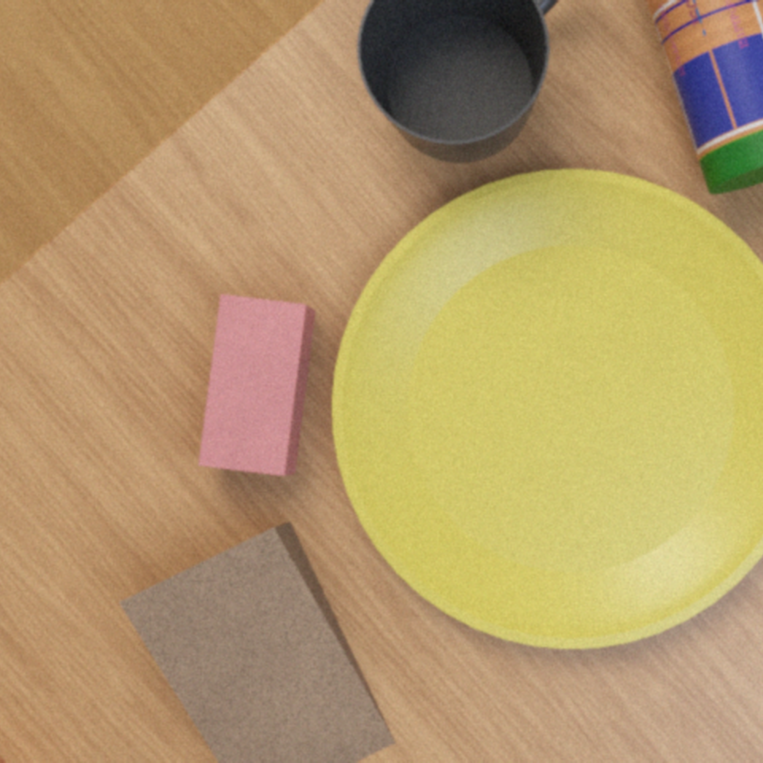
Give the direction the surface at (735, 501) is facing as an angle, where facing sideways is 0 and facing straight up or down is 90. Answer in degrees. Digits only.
67
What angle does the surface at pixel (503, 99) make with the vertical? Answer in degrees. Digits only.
90
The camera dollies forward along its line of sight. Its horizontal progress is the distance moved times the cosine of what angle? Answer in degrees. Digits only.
84
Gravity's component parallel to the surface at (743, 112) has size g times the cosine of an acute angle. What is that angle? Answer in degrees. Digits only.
71
